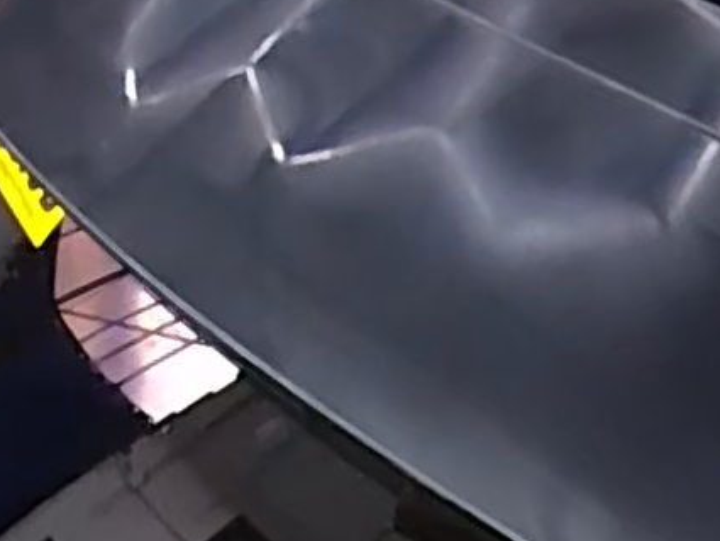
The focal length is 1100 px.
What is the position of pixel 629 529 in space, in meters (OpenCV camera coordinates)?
(0.172, 0.165, 0.707)

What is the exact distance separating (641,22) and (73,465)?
1.526 meters

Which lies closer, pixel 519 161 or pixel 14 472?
pixel 519 161

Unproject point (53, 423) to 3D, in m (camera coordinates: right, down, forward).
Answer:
(-0.545, 0.270, 2.043)

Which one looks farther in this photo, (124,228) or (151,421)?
(151,421)

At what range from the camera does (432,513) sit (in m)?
1.104

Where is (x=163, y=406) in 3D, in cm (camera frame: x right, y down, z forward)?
(-33.3, 22.9, 193.4)

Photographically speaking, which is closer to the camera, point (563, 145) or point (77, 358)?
point (563, 145)

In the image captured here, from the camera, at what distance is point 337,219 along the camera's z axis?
30.78 inches

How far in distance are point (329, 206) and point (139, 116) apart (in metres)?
0.160

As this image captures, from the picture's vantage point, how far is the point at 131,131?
2.619ft

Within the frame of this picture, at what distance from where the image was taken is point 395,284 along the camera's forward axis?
78.7cm

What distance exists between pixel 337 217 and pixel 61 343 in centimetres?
133.6

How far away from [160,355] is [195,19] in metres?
1.106

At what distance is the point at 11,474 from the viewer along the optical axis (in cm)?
205.1

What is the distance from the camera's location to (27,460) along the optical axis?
6.724 ft

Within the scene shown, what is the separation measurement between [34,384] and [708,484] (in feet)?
5.072

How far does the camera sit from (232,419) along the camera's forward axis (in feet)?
6.013

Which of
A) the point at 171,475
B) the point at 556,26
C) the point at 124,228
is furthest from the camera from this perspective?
the point at 171,475

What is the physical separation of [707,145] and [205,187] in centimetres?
34.0

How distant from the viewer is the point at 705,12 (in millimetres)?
814

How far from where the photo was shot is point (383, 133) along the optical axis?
780mm

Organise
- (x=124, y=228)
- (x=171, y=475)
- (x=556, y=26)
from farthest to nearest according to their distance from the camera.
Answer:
(x=171, y=475)
(x=556, y=26)
(x=124, y=228)
